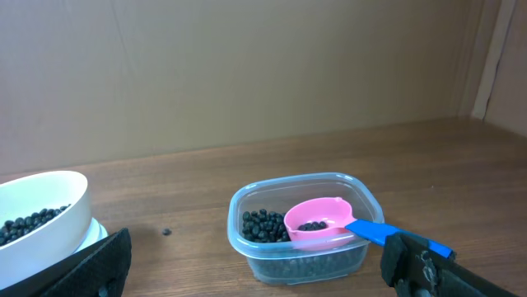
Under 700 mm from my fingertips to the white bowl seen at (53, 189)? -> yes
Tell me the distance from the viewpoint to the pink scoop seen at (328, 209). -> ~318 mm
Is the pink scoop seen at (328, 209) leftward or rightward of the gripper? -> right
